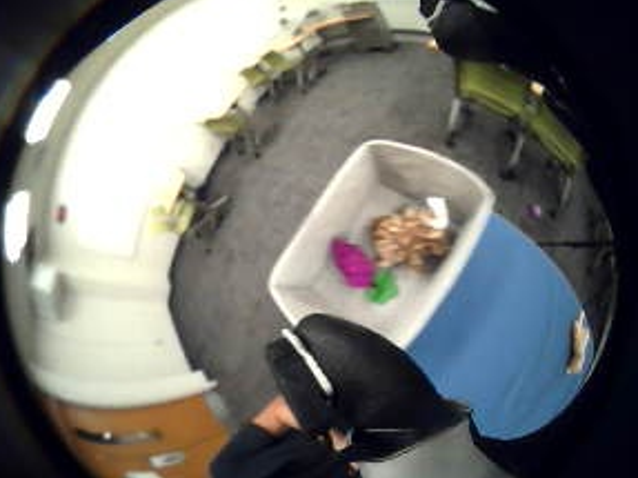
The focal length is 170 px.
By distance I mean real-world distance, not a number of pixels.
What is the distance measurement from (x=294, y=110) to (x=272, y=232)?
1446 mm

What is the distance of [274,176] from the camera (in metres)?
1.45

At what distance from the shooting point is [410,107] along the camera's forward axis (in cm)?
122.8

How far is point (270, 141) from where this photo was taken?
1607 millimetres

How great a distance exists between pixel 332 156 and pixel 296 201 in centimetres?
46.8

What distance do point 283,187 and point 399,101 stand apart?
1385mm

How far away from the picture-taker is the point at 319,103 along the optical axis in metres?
1.55

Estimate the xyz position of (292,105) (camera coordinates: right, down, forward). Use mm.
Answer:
(-250, -1565, 1675)

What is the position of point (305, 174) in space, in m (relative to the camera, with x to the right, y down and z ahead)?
(-0.097, -0.527, 1.354)

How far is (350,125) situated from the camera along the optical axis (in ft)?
4.45

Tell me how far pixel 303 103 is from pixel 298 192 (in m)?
1.21

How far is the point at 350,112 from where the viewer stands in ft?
4.60

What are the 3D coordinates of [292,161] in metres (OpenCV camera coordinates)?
(-0.219, -0.694, 1.435)

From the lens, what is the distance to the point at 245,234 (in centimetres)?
139.8

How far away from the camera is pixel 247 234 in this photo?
54.76 inches

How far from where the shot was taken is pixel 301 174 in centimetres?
137.0

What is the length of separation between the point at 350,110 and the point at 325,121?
26.5 cm

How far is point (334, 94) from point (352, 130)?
0.67 metres
